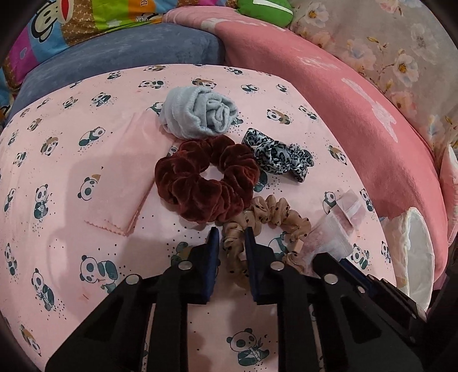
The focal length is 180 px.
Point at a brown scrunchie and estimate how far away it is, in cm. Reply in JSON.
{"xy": [202, 200], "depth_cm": 10.1}
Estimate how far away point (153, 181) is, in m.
0.132
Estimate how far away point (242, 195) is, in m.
0.124
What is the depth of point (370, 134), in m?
0.284
